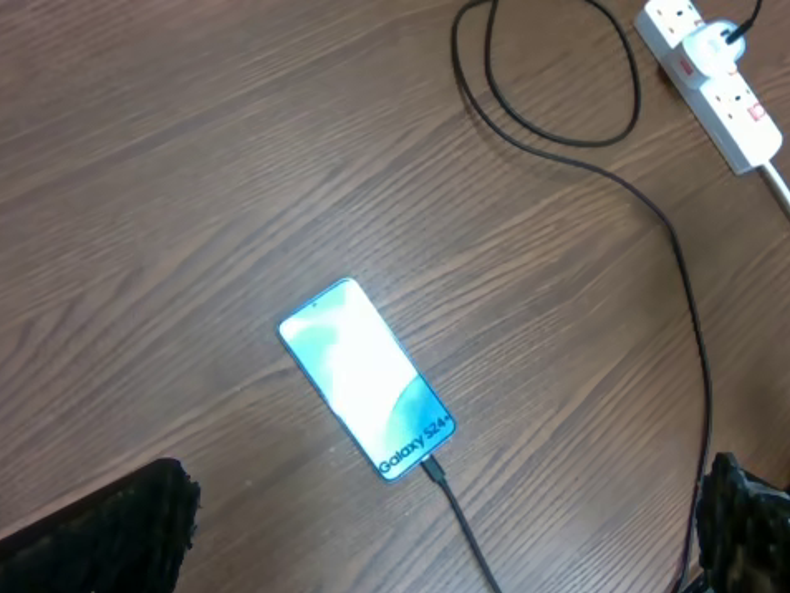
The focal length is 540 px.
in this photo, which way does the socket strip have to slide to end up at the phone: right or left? left
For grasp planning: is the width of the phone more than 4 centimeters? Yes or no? Yes
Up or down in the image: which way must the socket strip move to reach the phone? down
